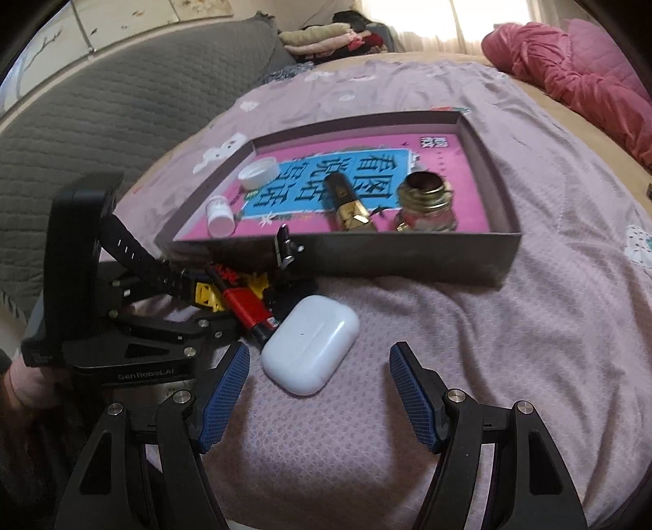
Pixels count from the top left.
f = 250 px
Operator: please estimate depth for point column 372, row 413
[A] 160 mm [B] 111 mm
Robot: [B]
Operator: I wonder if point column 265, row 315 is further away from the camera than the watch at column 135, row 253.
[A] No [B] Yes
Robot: [B]
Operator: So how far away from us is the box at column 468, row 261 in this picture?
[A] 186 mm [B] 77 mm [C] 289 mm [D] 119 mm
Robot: [D]
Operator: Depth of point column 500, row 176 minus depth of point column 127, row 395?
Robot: -29 mm
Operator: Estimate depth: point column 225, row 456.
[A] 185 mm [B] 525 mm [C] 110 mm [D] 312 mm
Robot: [C]
